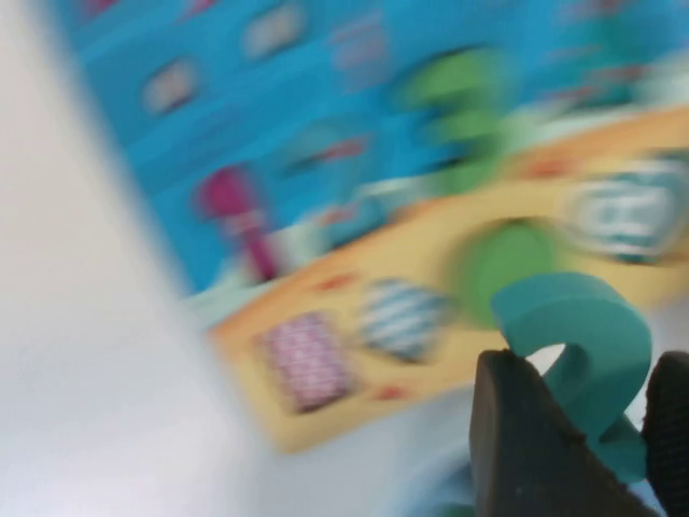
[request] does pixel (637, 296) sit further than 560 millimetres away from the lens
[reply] No.
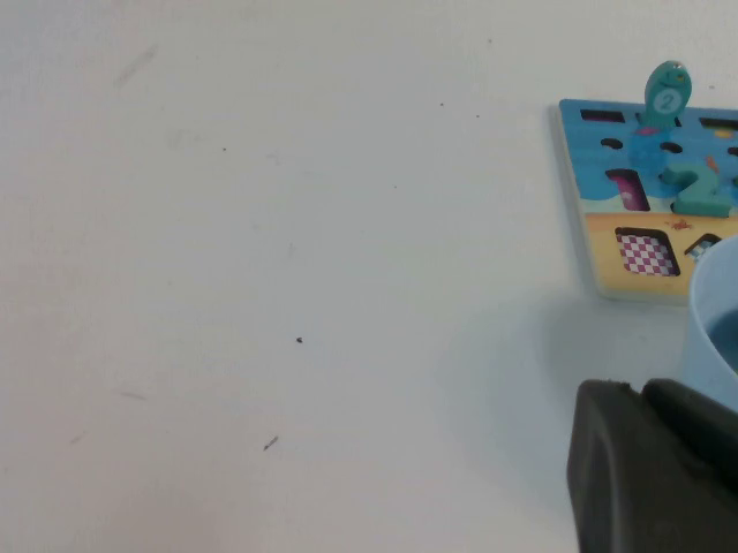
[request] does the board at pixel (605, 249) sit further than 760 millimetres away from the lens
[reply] No.
